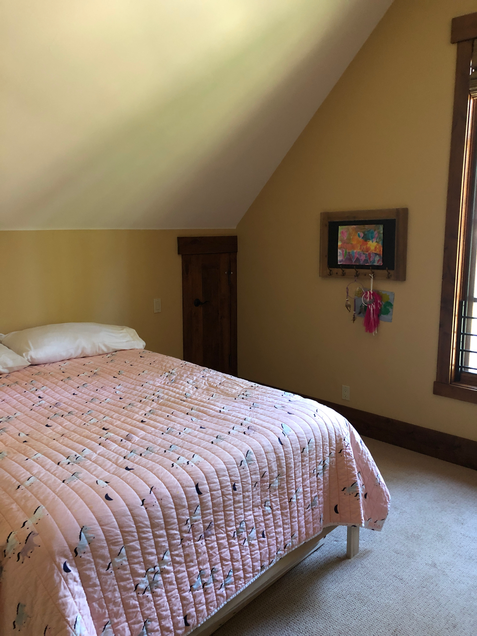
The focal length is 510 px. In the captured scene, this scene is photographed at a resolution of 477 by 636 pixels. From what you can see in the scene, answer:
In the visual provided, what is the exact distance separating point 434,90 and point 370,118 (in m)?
0.43

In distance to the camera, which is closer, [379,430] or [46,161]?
[46,161]

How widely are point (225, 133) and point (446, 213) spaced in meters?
1.42

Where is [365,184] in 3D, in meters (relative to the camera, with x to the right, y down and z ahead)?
(0.84, -0.88, 3.37)

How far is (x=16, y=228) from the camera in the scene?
3.04m

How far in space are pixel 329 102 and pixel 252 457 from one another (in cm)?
264

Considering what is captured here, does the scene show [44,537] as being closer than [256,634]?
Yes

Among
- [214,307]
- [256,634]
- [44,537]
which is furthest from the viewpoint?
[214,307]

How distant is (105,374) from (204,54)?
169cm

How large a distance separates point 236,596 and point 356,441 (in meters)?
0.79

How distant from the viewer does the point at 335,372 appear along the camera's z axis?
3.69 m

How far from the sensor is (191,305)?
13.2 feet

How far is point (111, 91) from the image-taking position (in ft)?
7.82

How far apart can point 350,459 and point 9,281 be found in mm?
2208

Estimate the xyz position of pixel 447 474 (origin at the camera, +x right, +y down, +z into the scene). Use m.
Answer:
(1.22, 0.91, 2.97)

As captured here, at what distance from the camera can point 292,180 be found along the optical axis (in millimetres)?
3783

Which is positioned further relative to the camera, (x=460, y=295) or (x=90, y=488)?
(x=460, y=295)

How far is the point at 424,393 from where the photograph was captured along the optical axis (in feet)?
10.6

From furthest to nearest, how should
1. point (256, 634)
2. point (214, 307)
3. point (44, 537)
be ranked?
1. point (214, 307)
2. point (256, 634)
3. point (44, 537)

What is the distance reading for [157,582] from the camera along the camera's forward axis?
4.84ft

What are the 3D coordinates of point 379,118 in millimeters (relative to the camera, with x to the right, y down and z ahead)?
(897, -1267, 3230)

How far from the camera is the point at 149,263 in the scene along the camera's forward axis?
3.73 m

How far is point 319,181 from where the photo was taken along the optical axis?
11.9ft
